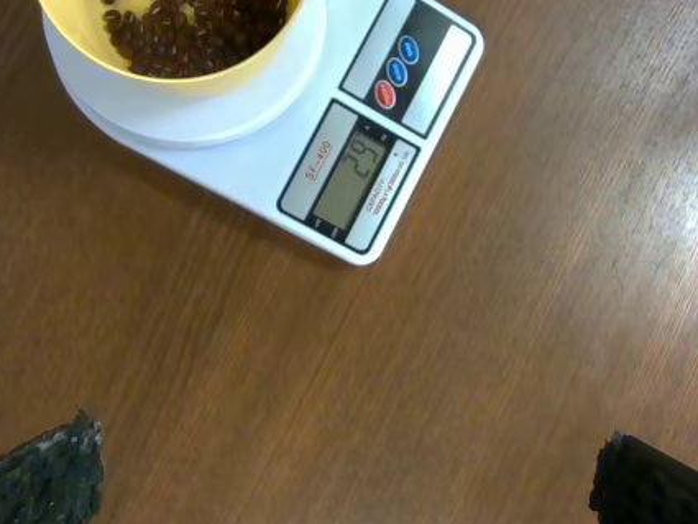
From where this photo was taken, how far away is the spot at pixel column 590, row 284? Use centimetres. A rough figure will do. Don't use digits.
Thirty-one centimetres.
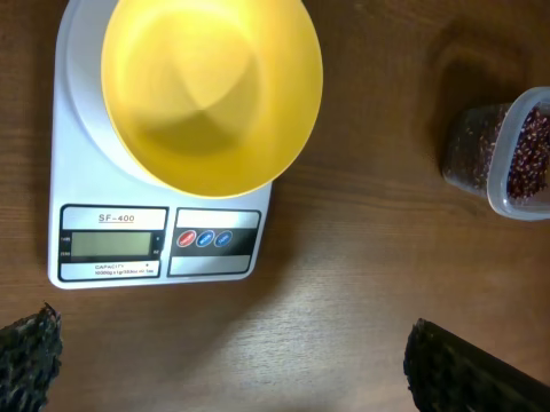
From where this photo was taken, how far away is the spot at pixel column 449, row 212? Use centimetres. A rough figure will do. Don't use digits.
Forty-four centimetres.
